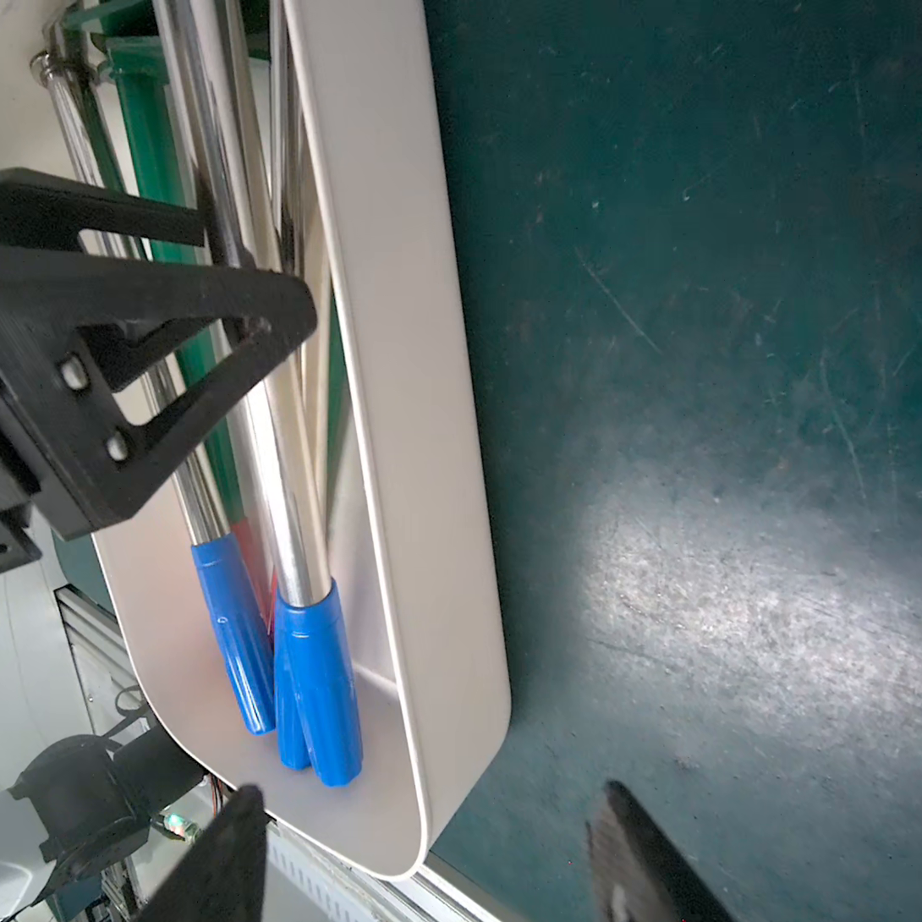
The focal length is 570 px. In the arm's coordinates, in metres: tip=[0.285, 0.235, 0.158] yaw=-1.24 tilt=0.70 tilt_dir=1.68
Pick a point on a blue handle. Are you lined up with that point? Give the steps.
Blue handle: pixel (224, 579)
Going straight down, the gripper lands at: (684, 541)
Error right in the image ≈ -0.221 m
Error up in the image ≈ -0.066 m
Image right, in the arm's axes = (cos(yaw), sin(yaw)) = (cos(-1.24), sin(-1.24)) = (0.325, -0.946)
Image up, in the arm's axes = (-sin(yaw), cos(yaw)) = (0.946, 0.325)
Move = error right · image right + error up · image up = -0.221 · (0.325, -0.946) + (-0.066) · (0.946, 0.325) = (-0.134, 0.188) m
Goal = tip + move = (0.285, 0.235) + (-0.134, 0.188) = (0.151, 0.423) m
Length of the move = √((-0.134)² + 0.188²) = 0.231 m
Lined up (within 0.02 m)? 0.231 ≥ 0.02, so no
